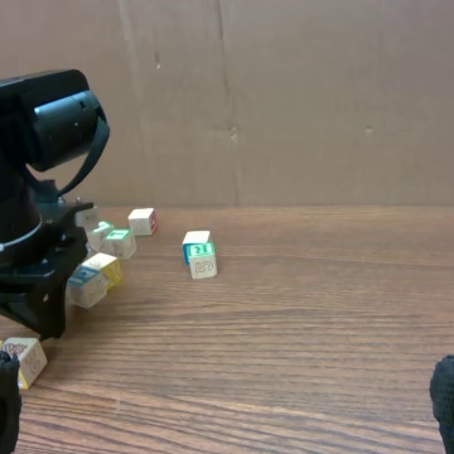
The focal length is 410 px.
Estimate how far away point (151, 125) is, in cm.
63.2
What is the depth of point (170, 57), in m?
0.578
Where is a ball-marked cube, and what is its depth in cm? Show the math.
Position in the image: (23, 347)
Edges: (16, 338), (35, 377)
Size in pixels = √((35 − 16)² + (377 − 338)²) = 43 px
Real size ≈ 3.7 cm
Depth = focal length × real size ÷ size in pixels = 410 × 3.7 ÷ 43 = 35.3 cm
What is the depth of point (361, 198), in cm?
61.2
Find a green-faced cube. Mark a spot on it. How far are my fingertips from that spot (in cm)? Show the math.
Where the fingertips would meet: pixel (236, 375), depth ≈ 9.5 cm
Green-faced cube: pixel (203, 264), depth ≈ 47.2 cm
Ahead = object depth − fingertip depth = 47.2 − 9.5 = 37.7 cm
Right of the fingertips ≈ -3.9 cm
Down from the fingertips ≈ 1.0 cm
Total distance = √(ahead² + right² + down²) = √(37.7² + (-3.9)² + 1.0²) = 37.9 cm
